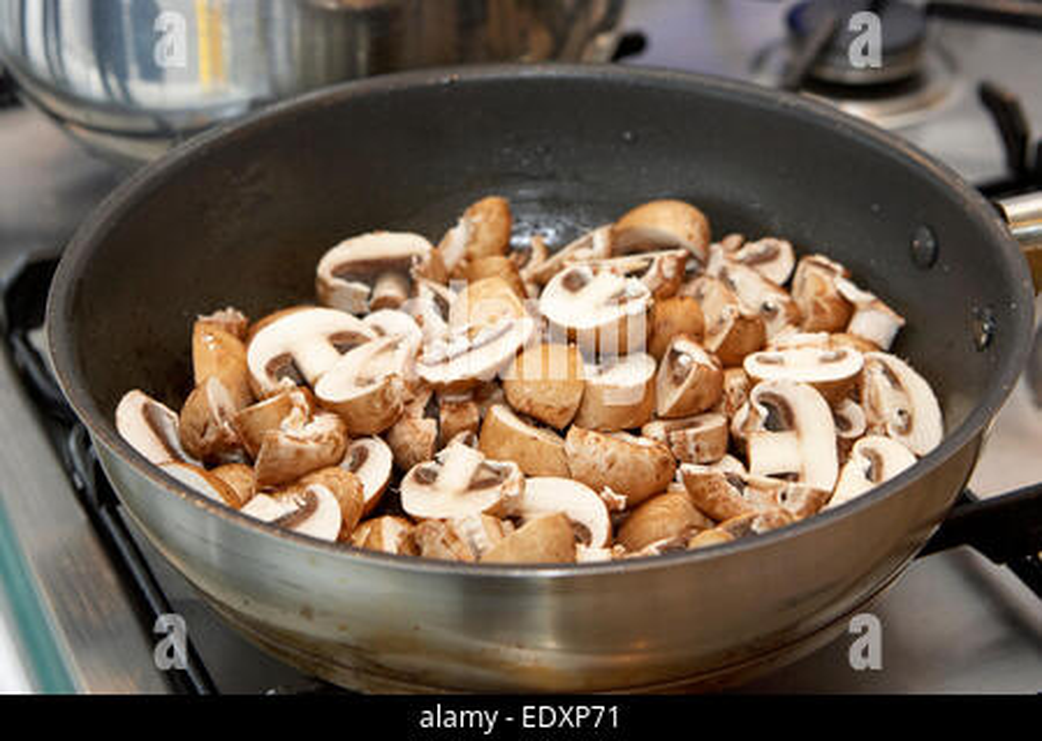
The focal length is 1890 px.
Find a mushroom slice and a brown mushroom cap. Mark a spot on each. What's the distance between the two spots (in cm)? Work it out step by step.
Mushroom slice: pixel (749, 494), depth ≈ 52.1 cm
Brown mushroom cap: pixel (302, 348), depth ≈ 57.1 cm
Gap in the image plane ≈ 13.5 cm
Depth gap = 57.1 - 52.1 = 5.0 cm
Total distance = sqrt(gap in the image plane^2 + depth gap^2) = sqrt(13.5^2 + 5.0^2) = 14.4 cm
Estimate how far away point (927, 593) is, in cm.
54.4
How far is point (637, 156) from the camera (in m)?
0.64
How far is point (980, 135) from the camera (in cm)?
73.7
